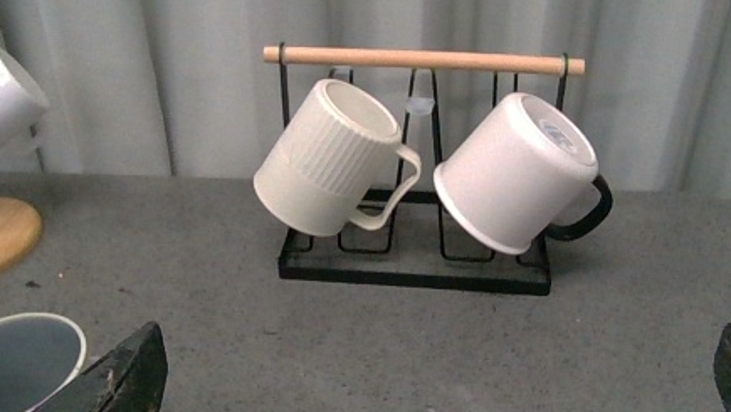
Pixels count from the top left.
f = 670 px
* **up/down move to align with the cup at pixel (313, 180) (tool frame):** down: 16.9 centimetres
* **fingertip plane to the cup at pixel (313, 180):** 35.0 centimetres
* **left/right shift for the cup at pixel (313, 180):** left: 5.3 centimetres
